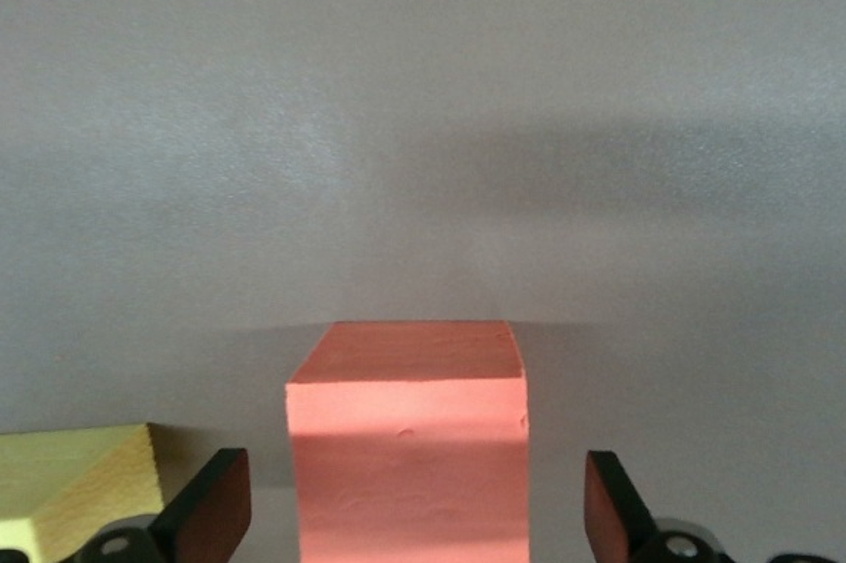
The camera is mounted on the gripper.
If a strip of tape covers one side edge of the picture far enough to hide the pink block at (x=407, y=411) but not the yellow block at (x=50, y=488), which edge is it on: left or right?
right
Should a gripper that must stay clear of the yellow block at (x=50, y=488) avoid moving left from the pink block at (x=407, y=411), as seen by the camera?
yes
